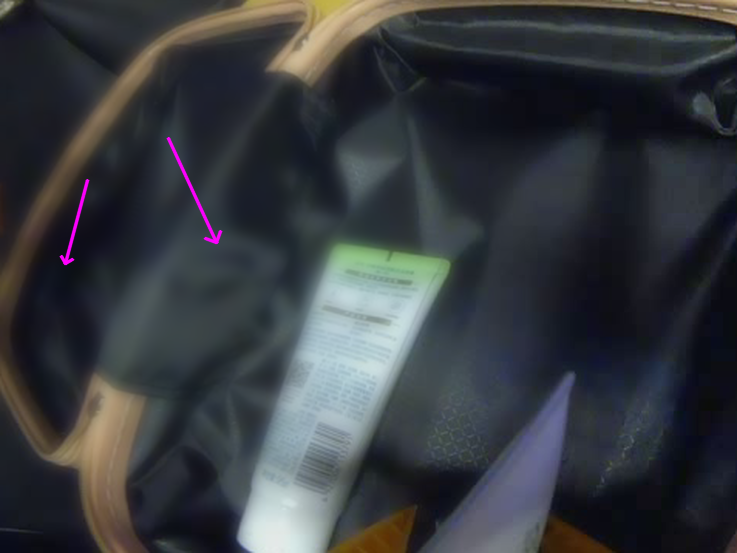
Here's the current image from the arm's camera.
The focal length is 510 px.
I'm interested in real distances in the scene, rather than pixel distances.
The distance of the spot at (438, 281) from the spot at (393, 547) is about 0.117 m.
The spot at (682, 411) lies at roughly 0.124 m from the camera.
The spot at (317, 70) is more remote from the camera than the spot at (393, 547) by 0.108 m.
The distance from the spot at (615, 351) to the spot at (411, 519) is 0.091 m.
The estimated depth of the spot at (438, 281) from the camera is 0.194 m.
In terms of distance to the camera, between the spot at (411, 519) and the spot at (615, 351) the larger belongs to the spot at (615, 351).
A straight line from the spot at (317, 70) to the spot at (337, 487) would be 0.204 m long.
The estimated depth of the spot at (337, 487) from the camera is 0.166 m.
